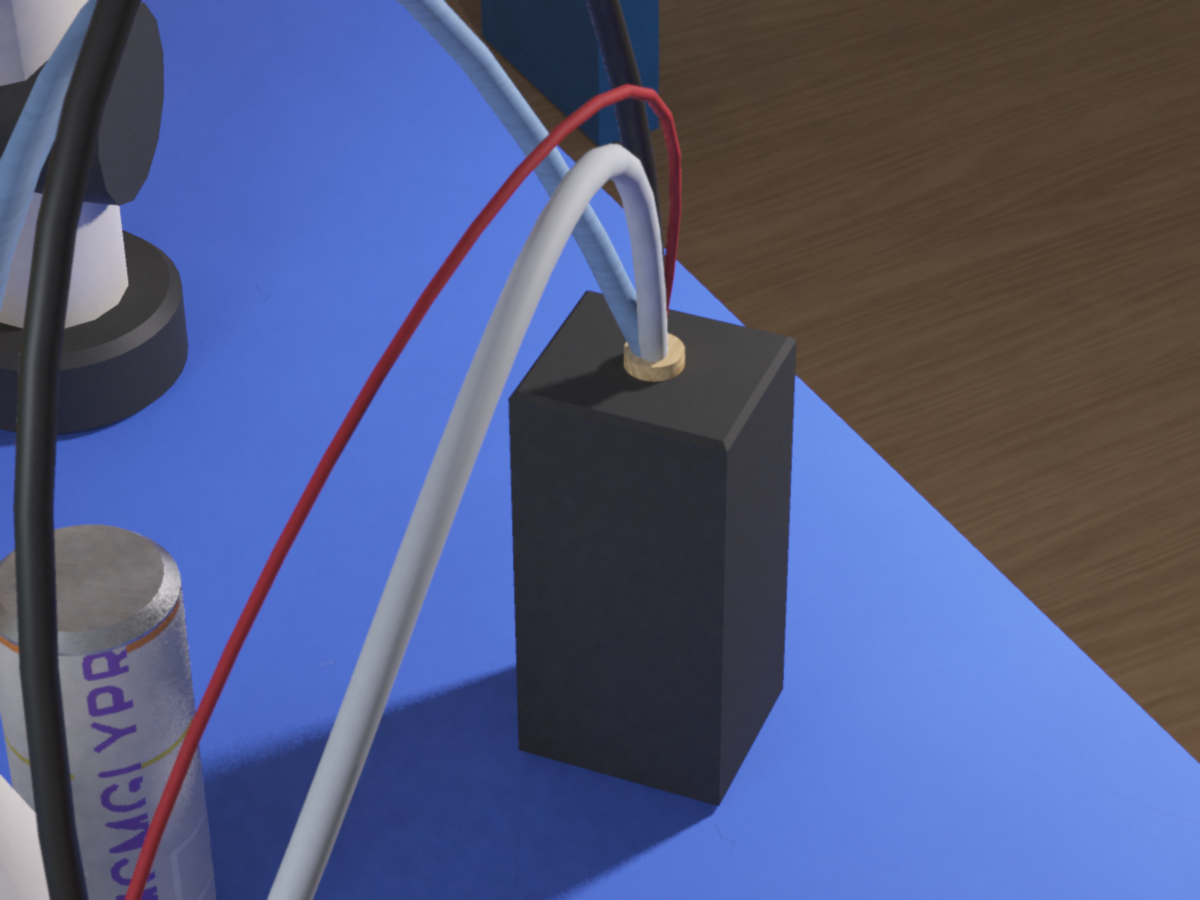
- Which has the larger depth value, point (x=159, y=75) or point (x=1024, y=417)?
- Between point (x=159, y=75) and point (x=1024, y=417), the object deeper in the scene is point (x=1024, y=417).
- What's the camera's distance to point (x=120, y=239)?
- The camera's distance to point (x=120, y=239) comes out to 113.8 cm.
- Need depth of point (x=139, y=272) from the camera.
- The range from the camera to point (x=139, y=272) is 115.9 cm.
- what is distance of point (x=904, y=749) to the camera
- Seen from the camera, point (x=904, y=749) lies at a depth of 101.2 cm.
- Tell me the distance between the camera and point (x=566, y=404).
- In camera coordinates, point (x=566, y=404) has a depth of 92.0 cm.
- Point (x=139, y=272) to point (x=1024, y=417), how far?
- The real-world distance between point (x=139, y=272) and point (x=1024, y=417) is approximately 111.2 cm.
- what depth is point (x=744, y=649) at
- The distance between the lens and point (x=744, y=649) is 97.4 cm.
